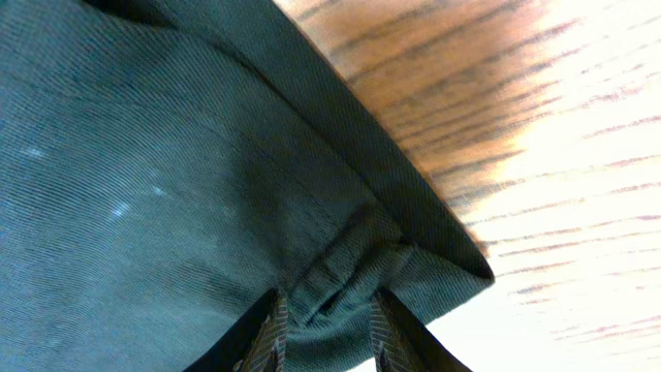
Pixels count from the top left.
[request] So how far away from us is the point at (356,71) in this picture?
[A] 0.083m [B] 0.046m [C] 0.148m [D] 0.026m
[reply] [A] 0.083m
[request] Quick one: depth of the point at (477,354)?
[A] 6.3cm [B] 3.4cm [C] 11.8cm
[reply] [C] 11.8cm
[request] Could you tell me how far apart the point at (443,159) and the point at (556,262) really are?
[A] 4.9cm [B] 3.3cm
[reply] [A] 4.9cm
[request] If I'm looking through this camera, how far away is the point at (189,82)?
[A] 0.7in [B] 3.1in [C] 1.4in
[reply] [B] 3.1in
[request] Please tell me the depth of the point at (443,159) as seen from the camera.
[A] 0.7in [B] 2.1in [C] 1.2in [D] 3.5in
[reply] [D] 3.5in
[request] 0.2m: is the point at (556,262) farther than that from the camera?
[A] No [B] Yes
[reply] [A] No
